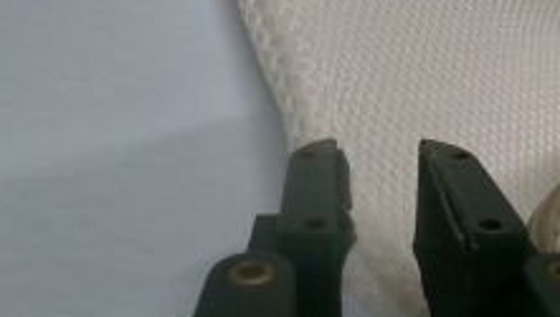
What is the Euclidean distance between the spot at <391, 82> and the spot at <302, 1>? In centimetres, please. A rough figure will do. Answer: about 4 centimetres
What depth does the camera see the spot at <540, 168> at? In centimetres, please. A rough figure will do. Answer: about 18 centimetres
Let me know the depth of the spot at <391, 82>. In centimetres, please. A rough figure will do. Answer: about 17 centimetres
